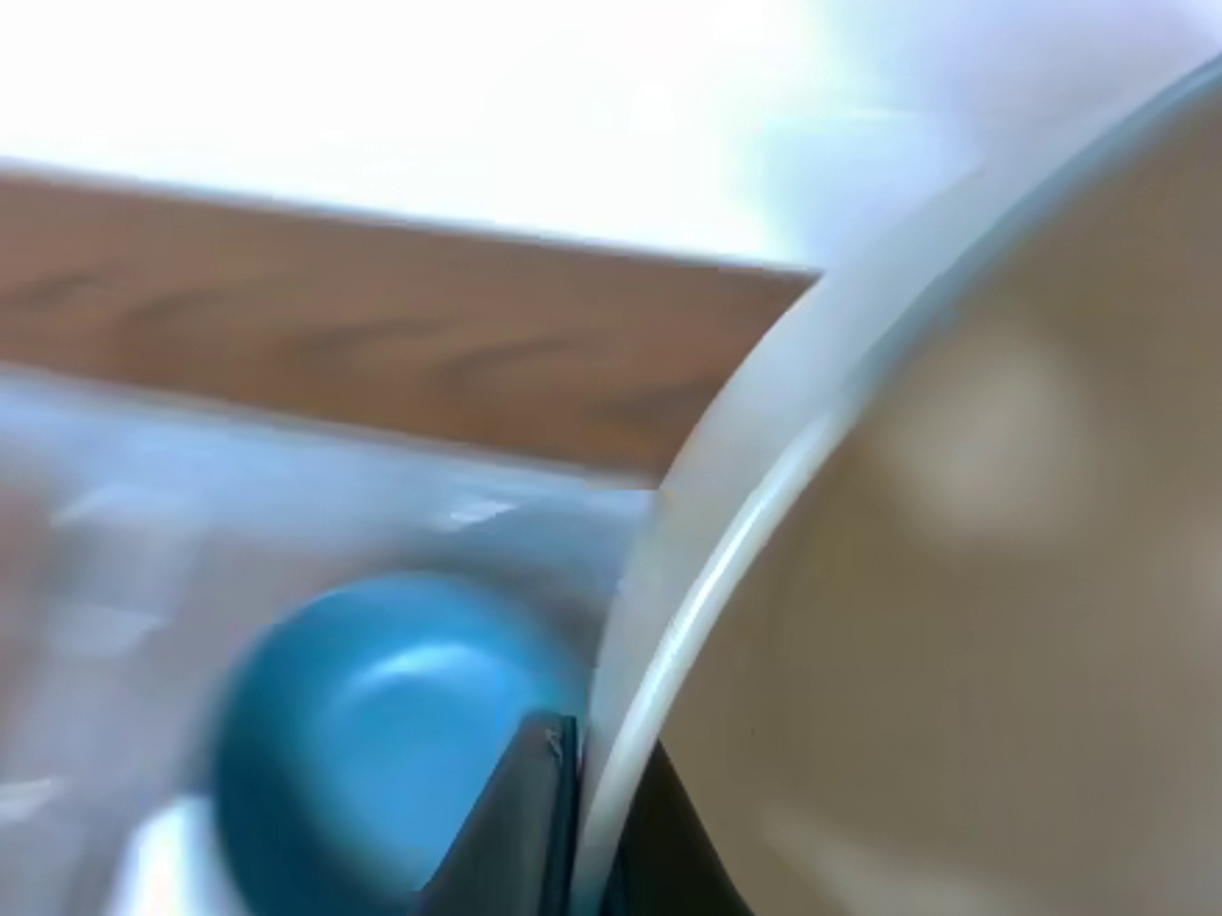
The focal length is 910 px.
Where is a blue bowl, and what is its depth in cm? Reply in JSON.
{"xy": [382, 694], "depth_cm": 42.0}
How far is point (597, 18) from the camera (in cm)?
35.0
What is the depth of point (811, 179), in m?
0.425
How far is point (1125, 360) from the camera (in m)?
0.126
